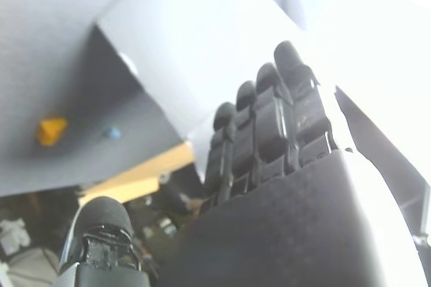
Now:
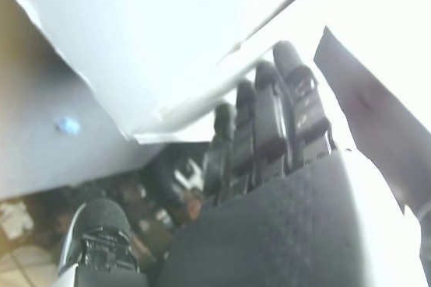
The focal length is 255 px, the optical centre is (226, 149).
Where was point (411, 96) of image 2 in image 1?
[383, 120]
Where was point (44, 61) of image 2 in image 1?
[110, 86]
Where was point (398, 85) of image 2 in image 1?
[373, 111]
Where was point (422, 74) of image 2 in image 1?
[390, 103]
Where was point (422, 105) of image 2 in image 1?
[391, 127]
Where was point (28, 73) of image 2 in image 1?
[98, 94]
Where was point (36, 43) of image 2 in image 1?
[108, 74]
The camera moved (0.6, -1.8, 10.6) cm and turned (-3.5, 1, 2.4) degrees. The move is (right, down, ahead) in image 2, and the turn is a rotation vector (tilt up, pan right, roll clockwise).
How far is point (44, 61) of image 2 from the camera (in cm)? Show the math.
In image 1: (110, 86)
Lens distortion: small
With the camera's turn undone = (110, 86) rotated by (3.5, -1, -2.4) degrees = (100, 74)
Parallax in x = 100 - 44 = 56 px
Pixels from centre = 100 - 226 = -126 px
Depth = (focal length · move right - pixels from centre · move ahead) / parallax = (255 · 0.6 - (-126) · 10.6) / 56 = (153 - (-1335.6)) / 56 = 1488.6 / 56 = 26.6 cm
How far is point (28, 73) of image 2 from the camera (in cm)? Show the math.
In image 1: (98, 94)
Lens distortion: small
With the camera's turn undone = (98, 94) rotated by (3.5, -1, -2.4) degrees = (88, 83)
Parallax in x = 88 - 28 = 60 px
Pixels from centre = 88 - 226 = -138 px
Depth = (focal length · move right - pixels from centre · move ahead) / parallax = (255 · 0.6 - (-138) · 10.6) / 60 = (153 - (-1462.8)) / 60 = 1615.8 / 60 = 26.9 cm
